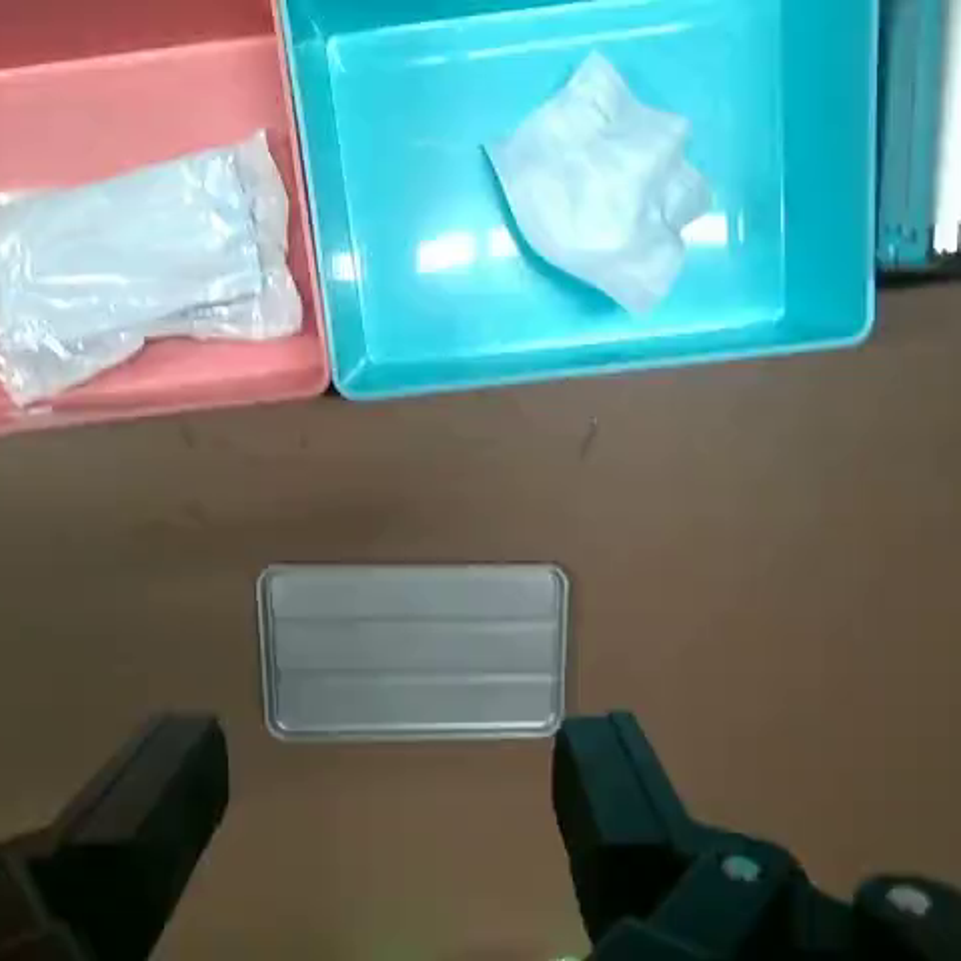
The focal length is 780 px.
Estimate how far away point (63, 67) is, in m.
0.517
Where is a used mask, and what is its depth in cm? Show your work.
Position in the image: (597, 179)
Edge pixels: (524, 119), (683, 244)
Span in the image = √((683 - 524)² + (244 - 119)²) = 202 px
Physical span ≈ 13.4 cm
Depth = focal length · physical span / span in the image = 780 · 13.4 / 202 = 51.7 cm
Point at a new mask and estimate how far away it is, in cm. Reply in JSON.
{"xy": [127, 259], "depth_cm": 52.0}
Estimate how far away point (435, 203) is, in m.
0.535
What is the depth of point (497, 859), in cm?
65.4
